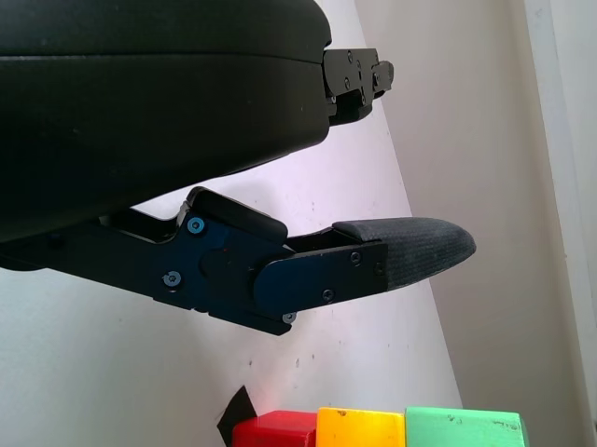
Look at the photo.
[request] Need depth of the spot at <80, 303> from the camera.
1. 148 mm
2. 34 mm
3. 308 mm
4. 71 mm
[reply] 1
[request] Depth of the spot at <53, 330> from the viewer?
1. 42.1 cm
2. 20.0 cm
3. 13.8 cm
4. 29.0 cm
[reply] 3
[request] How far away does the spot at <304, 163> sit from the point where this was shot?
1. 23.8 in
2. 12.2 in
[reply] 2
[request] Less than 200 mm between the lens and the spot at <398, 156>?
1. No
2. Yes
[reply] 1
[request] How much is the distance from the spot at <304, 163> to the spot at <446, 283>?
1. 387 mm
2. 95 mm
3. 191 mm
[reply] 1
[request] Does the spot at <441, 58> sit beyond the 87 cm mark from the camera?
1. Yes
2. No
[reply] 2
